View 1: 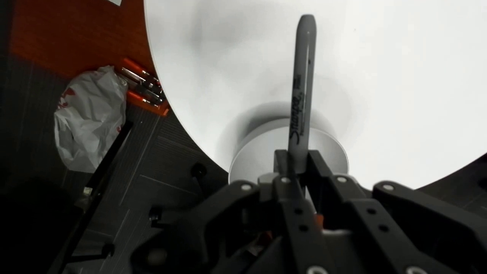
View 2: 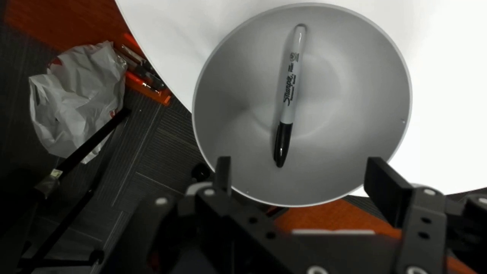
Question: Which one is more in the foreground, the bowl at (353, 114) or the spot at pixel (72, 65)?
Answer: bowl at (353, 114)

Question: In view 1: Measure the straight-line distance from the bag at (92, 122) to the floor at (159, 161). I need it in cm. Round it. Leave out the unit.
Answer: 46

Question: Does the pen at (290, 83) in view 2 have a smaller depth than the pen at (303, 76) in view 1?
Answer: no

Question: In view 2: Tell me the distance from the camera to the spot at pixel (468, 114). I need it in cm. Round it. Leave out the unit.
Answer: 28

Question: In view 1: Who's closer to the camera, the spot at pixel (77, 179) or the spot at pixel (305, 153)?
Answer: spot at pixel (305, 153)

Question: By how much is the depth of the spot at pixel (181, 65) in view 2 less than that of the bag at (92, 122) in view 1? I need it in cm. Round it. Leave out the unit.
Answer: 67

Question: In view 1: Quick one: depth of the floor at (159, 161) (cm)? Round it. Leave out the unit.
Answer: 136

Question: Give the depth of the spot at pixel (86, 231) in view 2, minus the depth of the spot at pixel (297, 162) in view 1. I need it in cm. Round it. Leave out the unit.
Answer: 127

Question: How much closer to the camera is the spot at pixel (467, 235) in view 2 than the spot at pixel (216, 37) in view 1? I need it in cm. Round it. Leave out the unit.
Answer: 24

